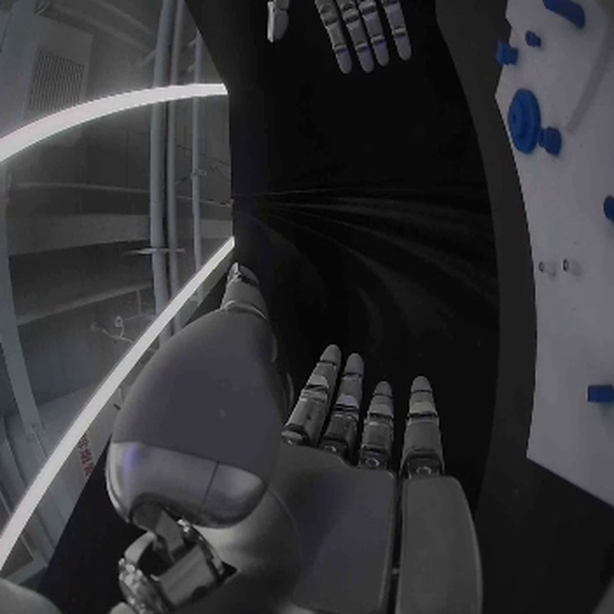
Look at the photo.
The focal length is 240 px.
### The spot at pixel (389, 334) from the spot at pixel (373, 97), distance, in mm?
873

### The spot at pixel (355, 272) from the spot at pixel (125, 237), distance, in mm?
2061

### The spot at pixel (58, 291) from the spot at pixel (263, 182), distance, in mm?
1849

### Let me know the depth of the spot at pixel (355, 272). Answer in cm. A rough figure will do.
99

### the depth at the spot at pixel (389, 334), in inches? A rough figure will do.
34

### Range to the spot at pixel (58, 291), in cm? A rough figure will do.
129

